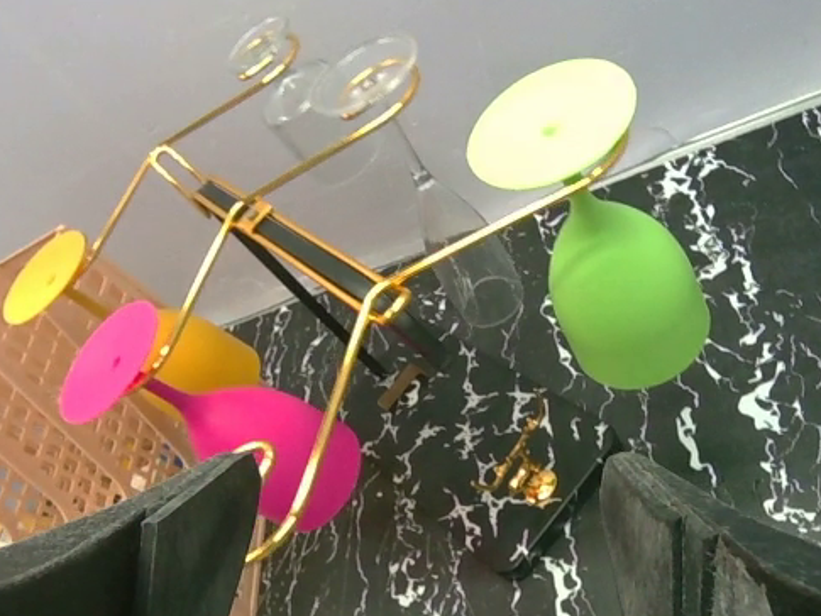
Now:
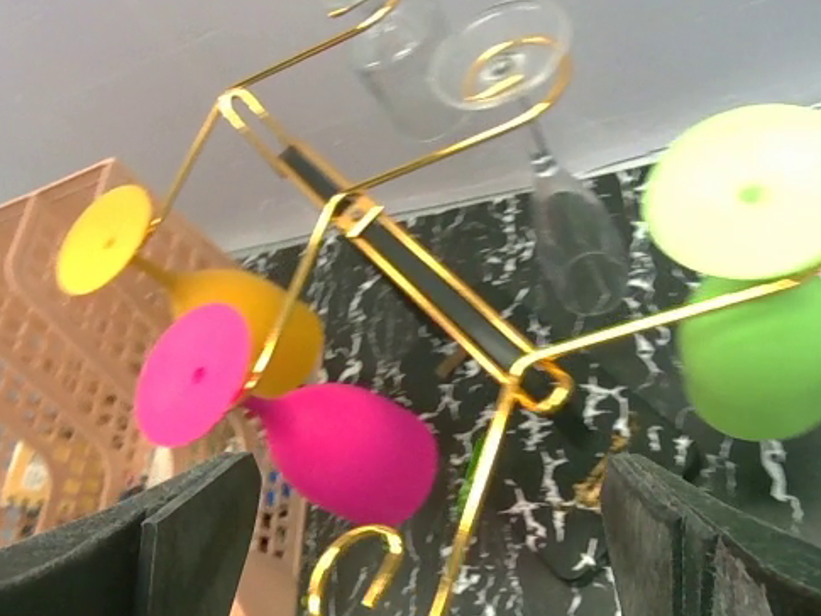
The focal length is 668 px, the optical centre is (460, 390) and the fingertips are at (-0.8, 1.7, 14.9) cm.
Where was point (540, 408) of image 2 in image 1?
[386, 318]
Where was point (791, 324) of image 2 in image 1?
[626, 254]
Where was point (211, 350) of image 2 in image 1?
[126, 341]
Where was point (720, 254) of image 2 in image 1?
[527, 172]
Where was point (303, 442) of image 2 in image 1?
[219, 434]
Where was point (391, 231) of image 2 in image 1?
[280, 222]
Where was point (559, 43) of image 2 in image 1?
[408, 59]
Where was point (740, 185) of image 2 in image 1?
[542, 125]
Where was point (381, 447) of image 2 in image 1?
[295, 442]
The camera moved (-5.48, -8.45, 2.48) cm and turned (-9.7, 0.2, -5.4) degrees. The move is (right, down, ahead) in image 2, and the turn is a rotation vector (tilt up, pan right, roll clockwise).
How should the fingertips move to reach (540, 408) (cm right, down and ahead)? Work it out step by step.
Match in image 1: (386, 318)
Lens distortion: small
Without the rotation = (386, 318) rotated by (9.7, -0.2, 5.4) degrees = (394, 193)
Parallax in y = 193 - 408 = -215 px
Pixels from centre = 193 - 390 = -197 px
Depth = (focal length * move down - pixels from centre * move ahead) / parallax = (668 * (-8.45) - (-197) * 2.48) / (-215) = (-5644.6 - (-488.56)) / (-215) = -5156.04 / (-215) = 24.0 cm
Right of the camera = (x - centre x) * depth / focal length = (540 - 460) * 24.0 / 668 = 2.9 cm
Down from the camera = (y - centre y) * depth / focal length = (408 - 390) * 24.0 / 668 = 0.6 cm
From the fingertips = (right, down, depth) - fingertips = (2.9, 0.6, 24.0) - (-0.8, 1.7, 14.9) = (3.7, -1.1, 9.1) cm
Between the fingers? no
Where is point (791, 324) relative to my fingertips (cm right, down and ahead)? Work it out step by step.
Match in image 1: (626, 254)
Lens distortion: small
Without the rotation = (626, 254) rotated by (9.7, -0.2, 5.4) degrees = (650, 149)
Parallax in y = 149 - 324 = -175 px
Pixels from centre = 149 - 390 = -241 px
Depth = (focal length * move down - pixels from centre * move ahead) / parallax = (668 * (-8.45) - (-241) * 2.48) / (-175) = (-5644.6 - (-597.68)) / (-175) = -5046.92 / (-175) = 28.8 cm
Right of the camera = (x - centre x) * depth / focal length = (791 - 460) * 28.8 / 668 = 14.3 cm
Down from the camera = (y - centre y) * depth / focal length = (324 - 390) * 28.8 / 668 = -2.8 cm
From the fingertips = (right, down, depth) - fingertips = (14.3, -2.8, 28.8) - (-0.8, 1.7, 14.9) = (15.1, -4.5, 13.9) cm
Between the fingers? no
